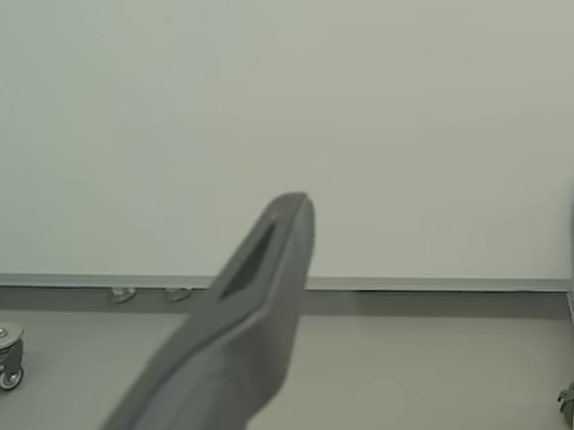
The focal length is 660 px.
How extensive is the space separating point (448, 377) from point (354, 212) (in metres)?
0.237

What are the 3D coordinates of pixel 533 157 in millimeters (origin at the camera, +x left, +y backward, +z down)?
(-294, -744, -67)

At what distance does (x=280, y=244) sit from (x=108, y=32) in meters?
0.763

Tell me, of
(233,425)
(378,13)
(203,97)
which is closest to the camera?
(233,425)

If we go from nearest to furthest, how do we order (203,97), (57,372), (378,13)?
(378,13) → (203,97) → (57,372)

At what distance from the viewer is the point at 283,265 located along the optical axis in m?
0.098

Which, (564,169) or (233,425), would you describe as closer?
(233,425)

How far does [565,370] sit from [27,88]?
74.9 centimetres

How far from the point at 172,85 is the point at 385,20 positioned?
272 millimetres

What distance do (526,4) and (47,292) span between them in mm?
823

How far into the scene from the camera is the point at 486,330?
86.1 cm

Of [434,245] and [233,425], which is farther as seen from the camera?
[434,245]

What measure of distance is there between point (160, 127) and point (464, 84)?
0.378m

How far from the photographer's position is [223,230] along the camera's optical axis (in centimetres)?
89.9

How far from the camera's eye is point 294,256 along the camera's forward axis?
10.3 centimetres

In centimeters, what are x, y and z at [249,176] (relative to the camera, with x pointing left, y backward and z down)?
(4.4, -85.2, -4.9)

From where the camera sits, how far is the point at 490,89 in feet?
2.359

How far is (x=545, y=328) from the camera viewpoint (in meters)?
0.843

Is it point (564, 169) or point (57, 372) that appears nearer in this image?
point (564, 169)

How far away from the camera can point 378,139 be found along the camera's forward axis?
78.4 cm

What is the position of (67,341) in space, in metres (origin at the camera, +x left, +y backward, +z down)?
(0.299, -1.002, 0.174)

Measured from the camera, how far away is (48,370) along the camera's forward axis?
0.952 m

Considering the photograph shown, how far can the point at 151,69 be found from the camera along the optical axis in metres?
0.814
